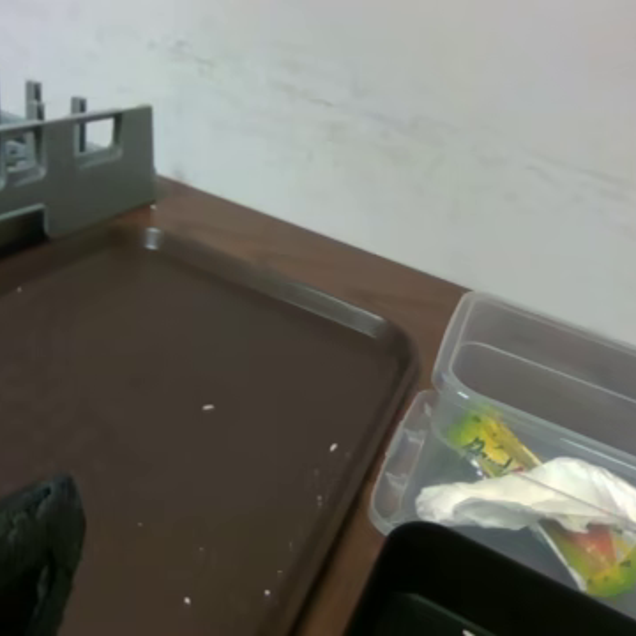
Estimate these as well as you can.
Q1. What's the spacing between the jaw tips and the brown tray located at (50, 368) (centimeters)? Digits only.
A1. 31.8

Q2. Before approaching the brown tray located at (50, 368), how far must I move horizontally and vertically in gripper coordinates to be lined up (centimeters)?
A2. left 19.0, then down 10.4

